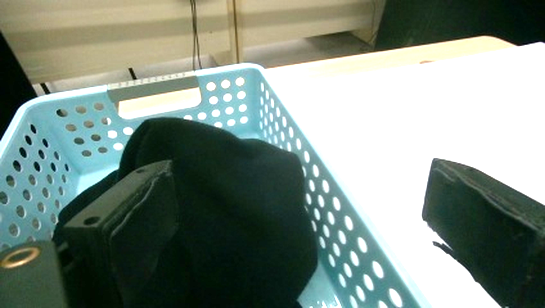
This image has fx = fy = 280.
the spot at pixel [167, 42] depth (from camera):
133 cm
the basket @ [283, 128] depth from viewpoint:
24 cm
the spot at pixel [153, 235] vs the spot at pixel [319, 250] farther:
the spot at pixel [319, 250]
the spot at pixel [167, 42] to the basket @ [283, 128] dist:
131 cm
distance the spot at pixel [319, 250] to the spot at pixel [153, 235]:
16 cm
